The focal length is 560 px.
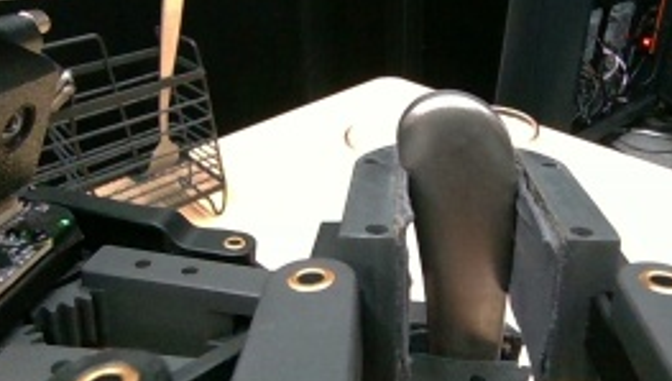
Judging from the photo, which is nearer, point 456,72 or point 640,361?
point 640,361

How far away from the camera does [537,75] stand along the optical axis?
156.6 cm

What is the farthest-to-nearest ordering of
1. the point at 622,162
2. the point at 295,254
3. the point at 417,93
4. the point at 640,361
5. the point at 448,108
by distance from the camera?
the point at 417,93, the point at 622,162, the point at 295,254, the point at 448,108, the point at 640,361

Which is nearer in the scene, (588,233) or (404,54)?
(588,233)

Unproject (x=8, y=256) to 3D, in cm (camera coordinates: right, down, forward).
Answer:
(-6.2, 1.3, 11.6)

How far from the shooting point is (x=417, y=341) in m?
0.098

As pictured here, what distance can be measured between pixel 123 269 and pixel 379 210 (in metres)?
0.066

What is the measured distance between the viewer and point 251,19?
1.379 meters

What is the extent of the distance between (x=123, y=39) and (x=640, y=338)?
4.231ft

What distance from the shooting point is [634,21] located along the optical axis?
5.694ft

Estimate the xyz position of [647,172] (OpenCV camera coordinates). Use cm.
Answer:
(29.2, -1.7, 48.4)

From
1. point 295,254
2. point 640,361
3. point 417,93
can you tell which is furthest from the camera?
point 417,93

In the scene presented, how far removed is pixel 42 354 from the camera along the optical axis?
0.106 metres

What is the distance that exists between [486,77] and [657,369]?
1.544m

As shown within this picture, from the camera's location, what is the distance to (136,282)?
12.1 cm

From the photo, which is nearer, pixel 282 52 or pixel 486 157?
pixel 486 157

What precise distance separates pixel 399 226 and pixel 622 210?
42.7 cm

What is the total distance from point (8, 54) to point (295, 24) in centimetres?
141.2

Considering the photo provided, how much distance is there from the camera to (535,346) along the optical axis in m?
0.085

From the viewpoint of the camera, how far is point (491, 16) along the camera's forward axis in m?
1.414

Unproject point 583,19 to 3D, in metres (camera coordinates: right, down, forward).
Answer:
(0.666, -0.461, 1.403)

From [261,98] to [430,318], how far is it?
1.437 metres

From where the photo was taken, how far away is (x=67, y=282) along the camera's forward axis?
0.414 feet
